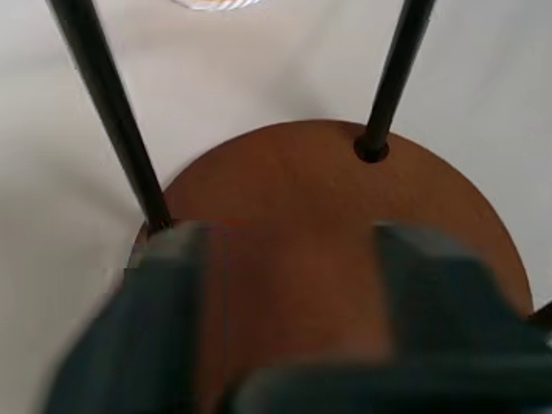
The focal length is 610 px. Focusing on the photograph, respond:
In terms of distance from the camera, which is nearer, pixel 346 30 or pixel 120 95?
pixel 120 95

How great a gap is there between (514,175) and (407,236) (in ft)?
0.334

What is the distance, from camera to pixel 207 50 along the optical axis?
20.8cm

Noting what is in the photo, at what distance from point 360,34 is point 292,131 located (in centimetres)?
5.1

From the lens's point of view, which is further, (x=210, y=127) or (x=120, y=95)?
(x=210, y=127)

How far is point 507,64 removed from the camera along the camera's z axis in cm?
20.5

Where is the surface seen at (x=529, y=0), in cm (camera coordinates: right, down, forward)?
(8.7, -7.1, 21.7)

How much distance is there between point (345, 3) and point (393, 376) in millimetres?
176

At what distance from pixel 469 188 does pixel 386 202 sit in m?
0.023

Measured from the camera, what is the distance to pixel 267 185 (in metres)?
0.176

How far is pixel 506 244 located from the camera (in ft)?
0.551

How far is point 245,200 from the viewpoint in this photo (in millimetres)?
174

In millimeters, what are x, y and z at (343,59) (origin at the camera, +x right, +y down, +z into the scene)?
(22, -49, 206)

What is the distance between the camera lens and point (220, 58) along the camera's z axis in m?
0.207

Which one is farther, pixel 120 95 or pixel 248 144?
pixel 248 144

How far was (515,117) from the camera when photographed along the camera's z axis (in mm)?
197

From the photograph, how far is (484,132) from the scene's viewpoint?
19.4cm

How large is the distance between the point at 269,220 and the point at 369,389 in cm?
11.0

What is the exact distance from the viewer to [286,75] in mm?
204

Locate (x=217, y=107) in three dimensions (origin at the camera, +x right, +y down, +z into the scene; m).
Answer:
(-0.019, -0.032, 0.199)

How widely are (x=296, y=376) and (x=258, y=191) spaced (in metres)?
0.112
